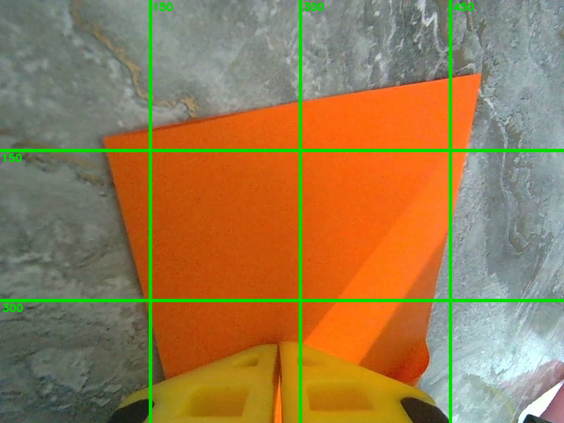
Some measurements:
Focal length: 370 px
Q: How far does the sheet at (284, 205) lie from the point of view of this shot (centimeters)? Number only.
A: 7.6
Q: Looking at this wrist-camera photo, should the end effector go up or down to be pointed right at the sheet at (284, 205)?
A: up
